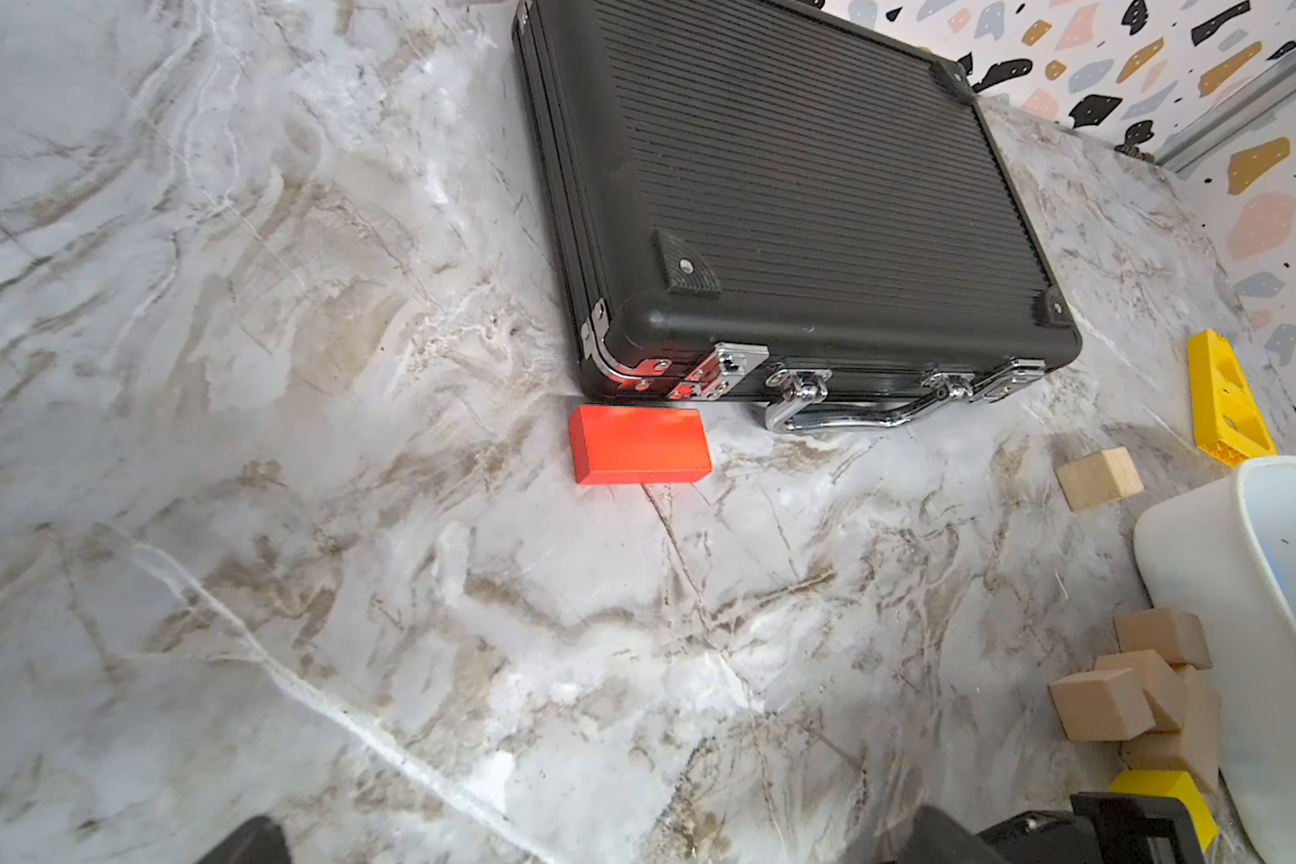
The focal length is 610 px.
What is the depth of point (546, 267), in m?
0.292
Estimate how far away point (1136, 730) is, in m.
0.311
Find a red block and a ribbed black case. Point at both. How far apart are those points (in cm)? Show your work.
Red block: pixel (632, 444), depth ≈ 26.2 cm
Ribbed black case: pixel (778, 190), depth ≈ 27.9 cm
Gap in the image plane ≈ 12.9 cm
Depth gap = 27.9 − 26.2 = 1.7 cm
Total distance = √(gap in the image plane² + depth gap²) = √(12.9² + 1.7²) = 13.0 cm
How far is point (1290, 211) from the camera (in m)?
0.651
